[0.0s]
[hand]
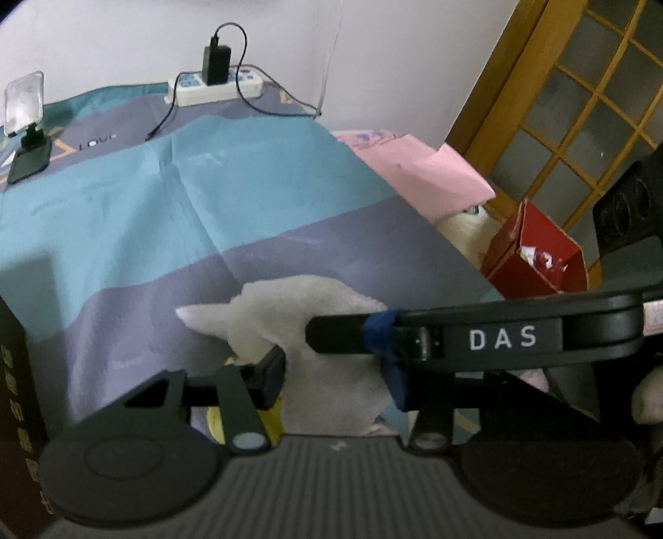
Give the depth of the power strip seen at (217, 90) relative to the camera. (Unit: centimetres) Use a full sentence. Looking through the camera, the power strip seen at (217, 90) is about 39.6 centimeters away.
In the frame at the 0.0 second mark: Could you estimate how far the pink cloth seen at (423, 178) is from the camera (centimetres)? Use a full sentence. Measured from the camera, the pink cloth seen at (423, 178) is 58.2 centimeters away.
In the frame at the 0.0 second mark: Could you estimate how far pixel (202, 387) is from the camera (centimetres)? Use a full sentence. In camera coordinates, pixel (202, 387) has a depth of 8.4 centimeters.
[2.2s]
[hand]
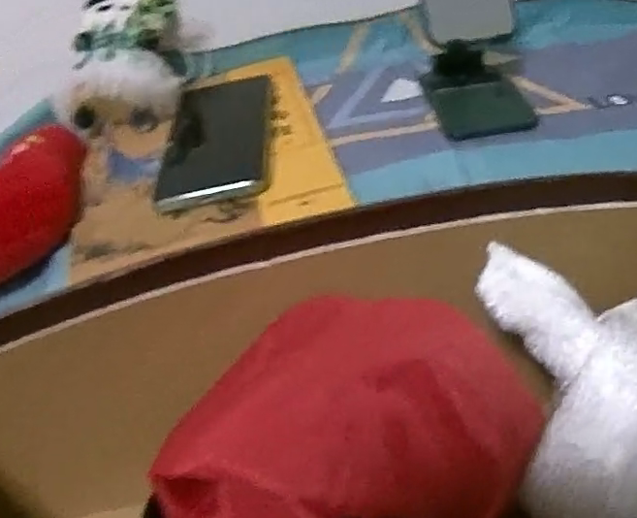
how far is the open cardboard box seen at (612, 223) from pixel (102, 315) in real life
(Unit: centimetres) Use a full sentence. Measured point to point, pixel (102, 315) and the open cardboard box seen at (612, 223) are 18.2 centimeters apart.
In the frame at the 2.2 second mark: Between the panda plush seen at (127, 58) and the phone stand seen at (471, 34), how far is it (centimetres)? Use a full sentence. Taking depth into account, the phone stand seen at (471, 34) and the panda plush seen at (127, 58) are 24.7 centimeters apart.
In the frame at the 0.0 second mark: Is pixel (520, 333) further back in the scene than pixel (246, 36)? No
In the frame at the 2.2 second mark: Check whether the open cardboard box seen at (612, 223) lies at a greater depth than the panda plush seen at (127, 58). No
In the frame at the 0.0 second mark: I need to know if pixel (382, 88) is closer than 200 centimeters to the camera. Yes
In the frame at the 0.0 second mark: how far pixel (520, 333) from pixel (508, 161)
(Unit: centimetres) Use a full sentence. Going straight from pixel (520, 333) to pixel (508, 161) covers 135.6 centimeters.
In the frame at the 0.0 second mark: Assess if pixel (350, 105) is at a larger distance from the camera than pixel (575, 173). No
